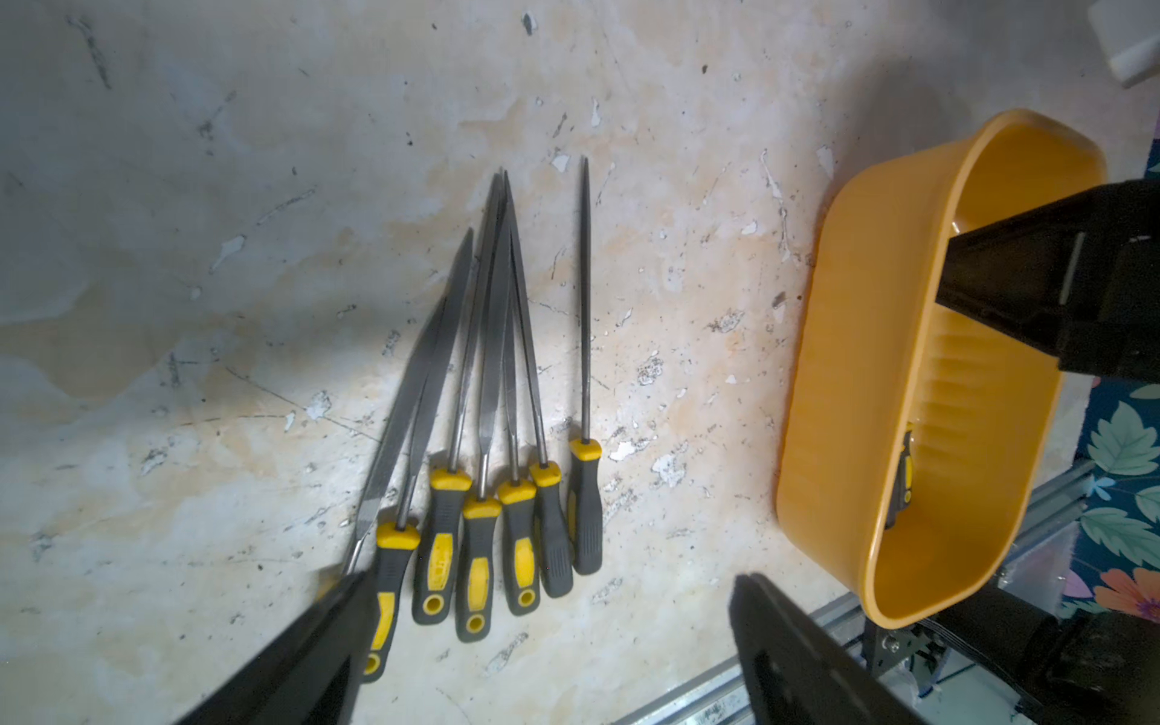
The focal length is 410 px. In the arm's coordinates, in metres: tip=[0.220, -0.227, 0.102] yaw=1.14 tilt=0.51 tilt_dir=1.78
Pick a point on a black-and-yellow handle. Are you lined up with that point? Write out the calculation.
Black-and-yellow handle: pixel (449, 484)
Going straight down, the gripper lands at: (481, 456)
Gap right in the image ≈ -0.015 m
Gap up in the image ≈ -0.007 m
Image right, in the arm's axes = (cos(yaw), sin(yaw)) = (cos(1.14), sin(1.14)) = (0.418, 0.909)
Image up, in the arm's axes = (-sin(yaw), cos(yaw)) = (-0.909, 0.418)
Move = gap right × image right + gap up × image up = -0.015 × (0.418, 0.909) + (-0.007) × (-0.909, 0.418) = (0.000, -0.017) m
Target = tip + move = (0.220, -0.227) + (0.000, -0.017) = (0.220, -0.244) m
Distance to move = √(0.000² + (-0.017)²) = 0.017 m
Lined up (within 0.02 m)? 0.017 < 0.02, so yes
